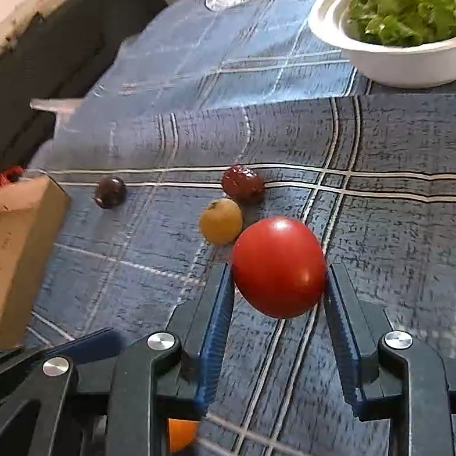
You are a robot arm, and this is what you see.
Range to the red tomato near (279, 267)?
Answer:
The camera is 10.6 centimeters from the red tomato near (279, 267).
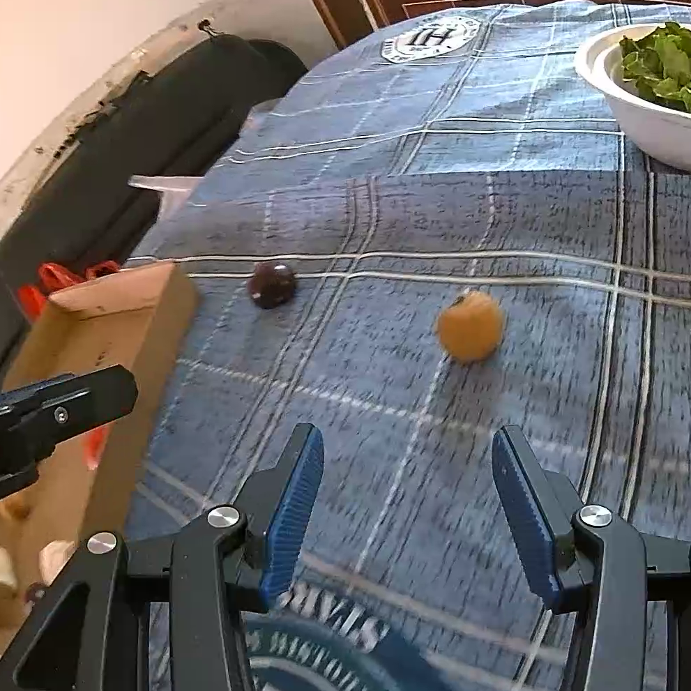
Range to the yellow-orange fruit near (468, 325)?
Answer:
The camera is 16.4 centimeters from the yellow-orange fruit near (468, 325).
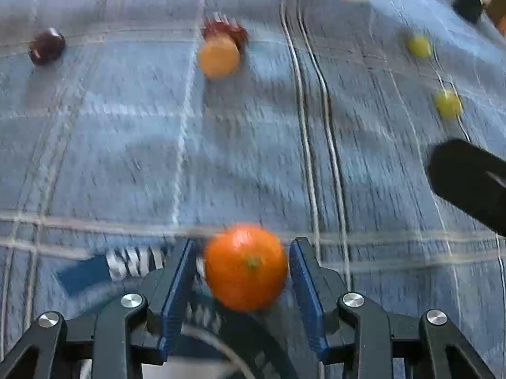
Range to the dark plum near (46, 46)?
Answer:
The camera is 15.6 centimeters from the dark plum near (46, 46).
